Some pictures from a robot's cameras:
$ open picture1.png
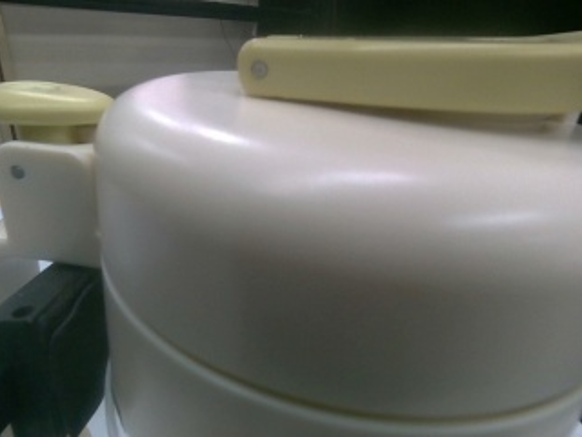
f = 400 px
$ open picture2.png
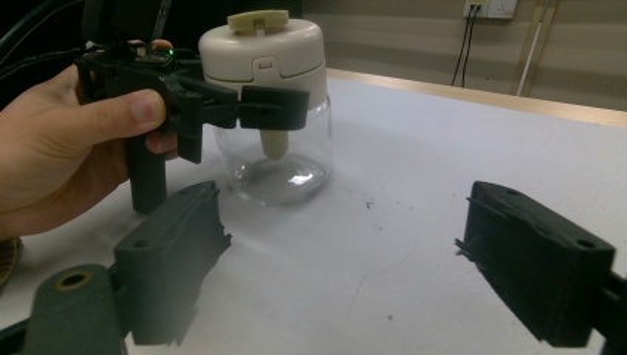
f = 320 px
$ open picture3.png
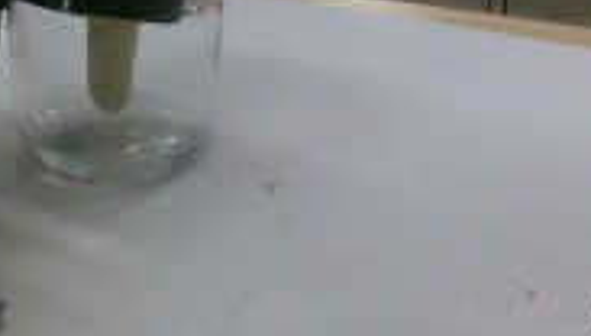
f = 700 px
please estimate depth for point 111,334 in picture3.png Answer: Estimated at 8.1 inches.
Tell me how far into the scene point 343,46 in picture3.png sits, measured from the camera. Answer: Approximately 16.4 inches.
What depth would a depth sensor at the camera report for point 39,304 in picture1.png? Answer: Estimated at 2.4 inches.
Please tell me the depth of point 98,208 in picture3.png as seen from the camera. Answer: Approximately 10.4 inches.
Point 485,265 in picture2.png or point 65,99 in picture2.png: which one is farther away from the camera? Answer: Point 65,99 in picture2.png.
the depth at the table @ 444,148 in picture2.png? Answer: The table @ 444,148 in picture2.png sits about 11.3 inches away.
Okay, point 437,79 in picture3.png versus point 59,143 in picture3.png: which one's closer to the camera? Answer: Should be point 59,143 in picture3.png.
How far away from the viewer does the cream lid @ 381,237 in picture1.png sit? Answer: It's about 1.6 inches away.
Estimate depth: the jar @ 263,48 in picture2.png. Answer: Estimated at 6.8 inches.
